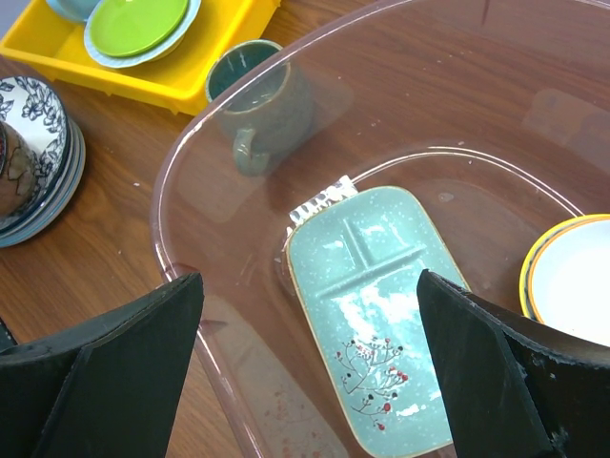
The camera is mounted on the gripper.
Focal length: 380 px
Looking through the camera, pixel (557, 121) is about 0.300 m away.
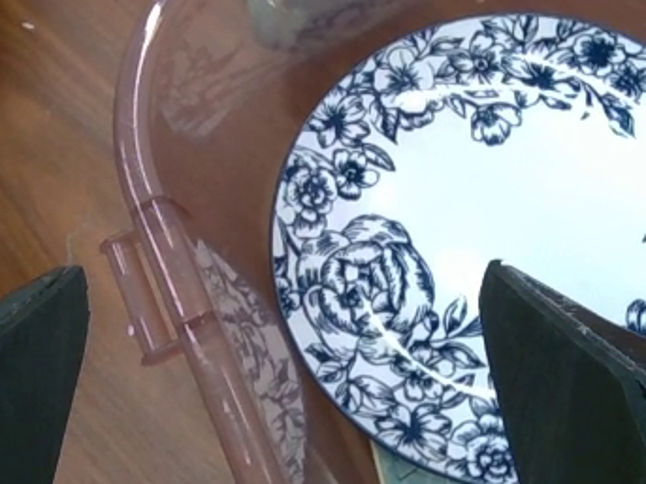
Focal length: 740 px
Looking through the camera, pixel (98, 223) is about 0.412 m away.
